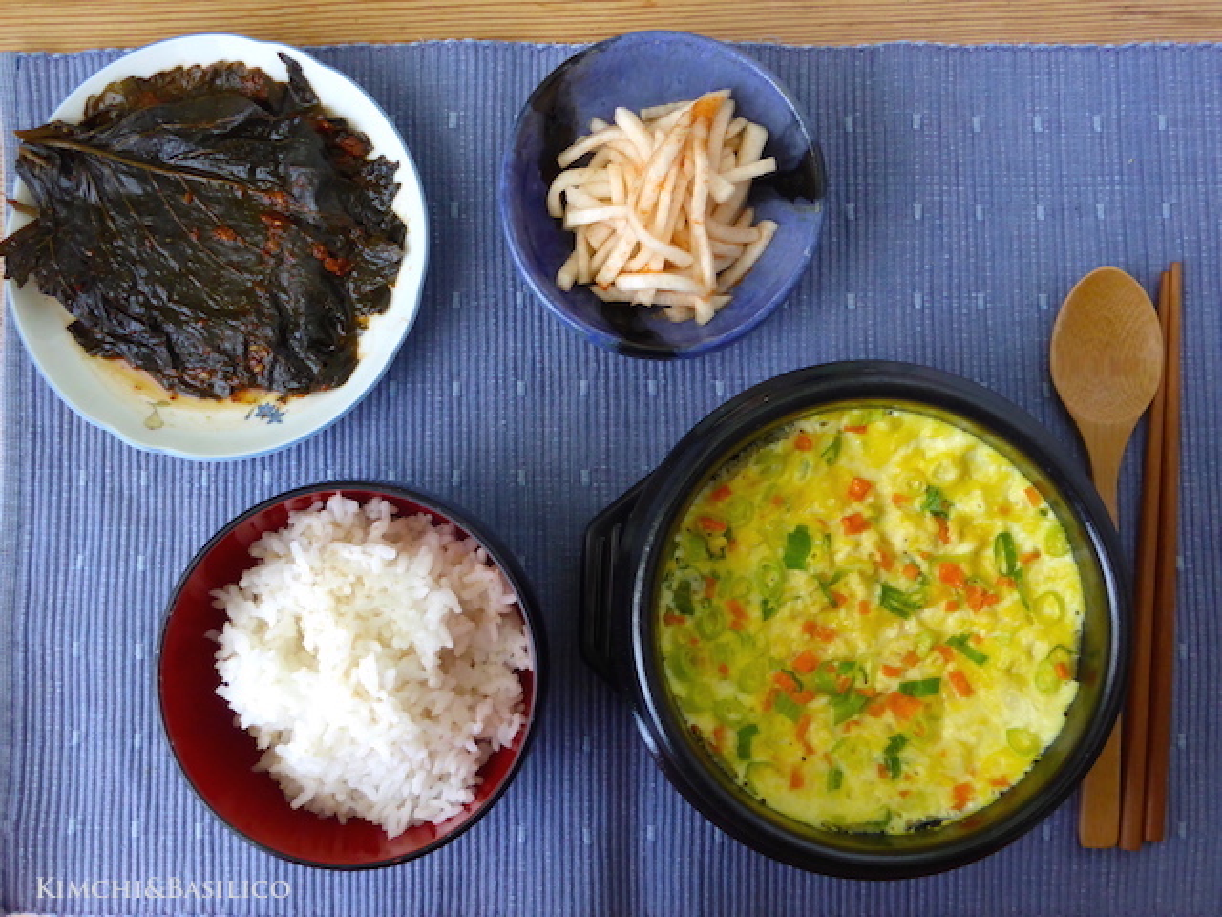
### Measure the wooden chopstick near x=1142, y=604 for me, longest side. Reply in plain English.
0.216 m, roughly.

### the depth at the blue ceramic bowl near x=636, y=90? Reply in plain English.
0.569 m, roughly.

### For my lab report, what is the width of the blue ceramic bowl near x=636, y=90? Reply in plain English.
I'd say 0.120 m.

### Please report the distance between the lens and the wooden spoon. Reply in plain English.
The wooden spoon sits about 0.567 m away.

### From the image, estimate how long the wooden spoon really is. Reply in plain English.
Somewhere around 0.220 m.

